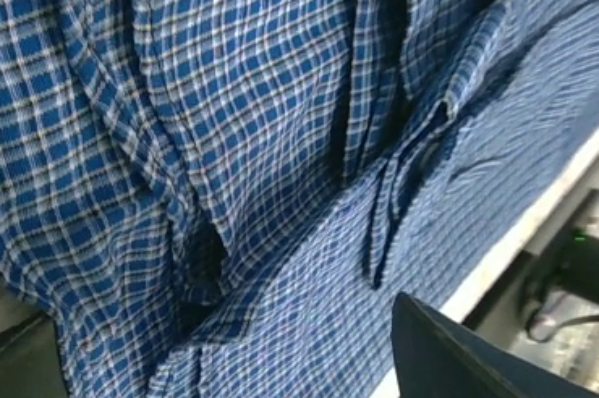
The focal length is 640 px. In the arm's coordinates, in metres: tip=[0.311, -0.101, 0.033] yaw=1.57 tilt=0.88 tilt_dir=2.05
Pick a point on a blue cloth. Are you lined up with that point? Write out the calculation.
Blue cloth: at (259, 86)
Spot straight below the gripper: (226, 312)
Offset right in the picture ≈ 0.034 m
Offset up in the picture ≈ 0.042 m
Picture right, in the arm's axes = (cos(yaw), sin(yaw)) = (cos(1.57), sin(1.57)) = (0.001, 1.000)
Picture up, in the arm's axes = (-sin(yaw), cos(yaw)) = (-1.000, 0.001)
Move = offset right × picture right + offset up × picture up = 0.034 × (0.001, 1.000) + 0.042 × (-1.000, 0.001) = (-0.042, 0.034) m
Goal = tip + move = (0.311, -0.101) + (-0.042, 0.034) = (0.269, -0.067) m
Distance to move = √((-0.042)² + 0.034²) = 0.054 m
Lined up (within 0.02 m)? 0.054 ≥ 0.02, so no
